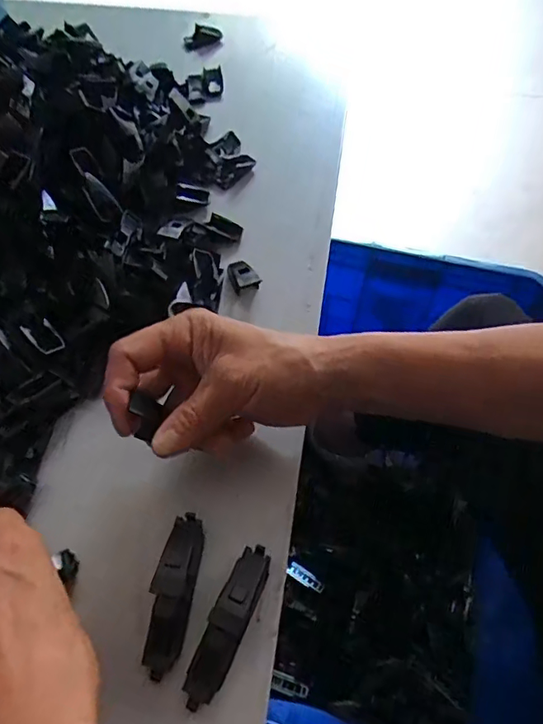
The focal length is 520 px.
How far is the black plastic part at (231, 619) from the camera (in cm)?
27.2
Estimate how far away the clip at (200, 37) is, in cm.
56.5
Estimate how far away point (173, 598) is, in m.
0.271
